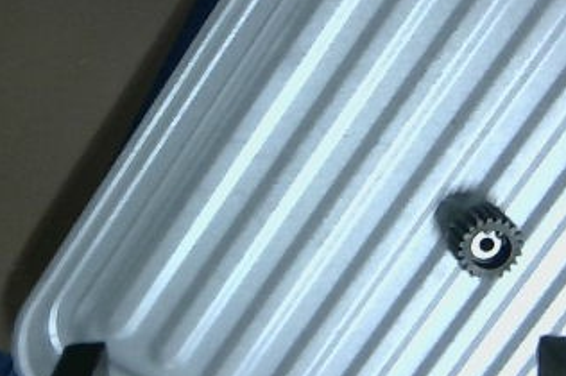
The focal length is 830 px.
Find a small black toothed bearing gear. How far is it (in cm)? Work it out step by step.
Position in the image: (482, 239)
Edge pixels: (444, 201), (509, 266)
Apparent size = sqrt((509 - 444)**2 + (266 - 201)**2) = 92 px
Real size ~ 2.8 cm
Distance from the camera = focal length * real size / apparent size = 830 * 2.8 / 92 = 25.3 cm
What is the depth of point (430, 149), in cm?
26.5
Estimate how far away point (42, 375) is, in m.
0.270
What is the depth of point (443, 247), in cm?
27.1
